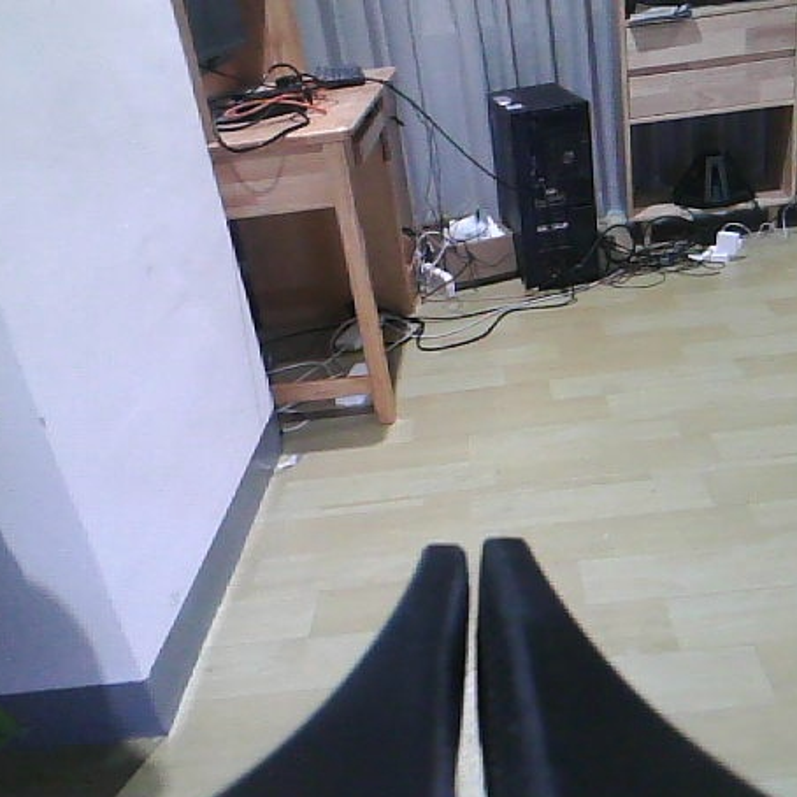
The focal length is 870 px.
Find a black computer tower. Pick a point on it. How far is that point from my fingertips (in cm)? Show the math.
Where the fingertips would meet: at (473, 600), depth ≈ 12.0 cm
Black computer tower: at (538, 123), depth ≈ 267.3 cm
Ahead = object depth - fingertip depth = 267.3 - 12.0 = 255.3 cm
Right of the fingertips ≈ 20.5 cm
Down from the fingertips ≈ -82.8 cm
Total distance = sqrt(ahead^2 + right^2 + down^2) = sqrt(255.3^2 + 20.5^2 + (-82.8)^2) = 269.2 cm
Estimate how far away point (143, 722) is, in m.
1.331
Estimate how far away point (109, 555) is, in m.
1.244
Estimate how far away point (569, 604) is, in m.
1.490
